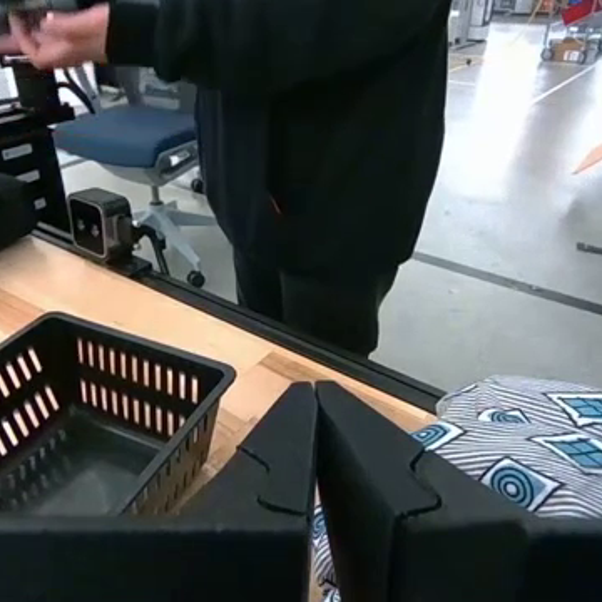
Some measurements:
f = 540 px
[request] I'm trying to aim at the black basket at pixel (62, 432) — tell me the sideways and up/down shift. Report lengths in millimetres.
[reply] left 114 mm; down 99 mm
[request] Is the gripper more to the left than the patterned cloth at pixel (586, 452) is?
[reply] yep
[request] In the gripper frame, how far must I translate up or down so I'm aligned with the patterned cloth at pixel (586, 452)? Report lengths in millimetres.
[reply] down 50 mm
[request] how far till the fingertips are even with the black basket
Report lengths in millimetres.
[reply] 140 mm
